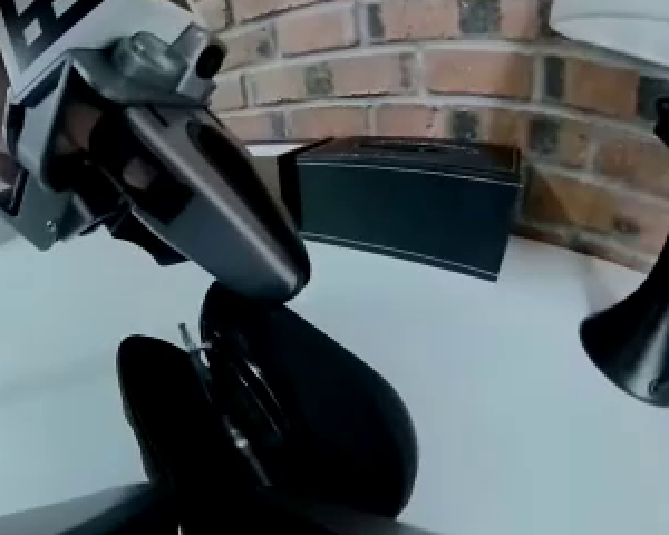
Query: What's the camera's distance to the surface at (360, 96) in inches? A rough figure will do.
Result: Roughly 17 in.
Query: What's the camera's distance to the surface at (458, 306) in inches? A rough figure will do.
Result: Roughly 11 in.
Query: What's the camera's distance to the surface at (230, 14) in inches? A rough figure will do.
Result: Roughly 17 in.
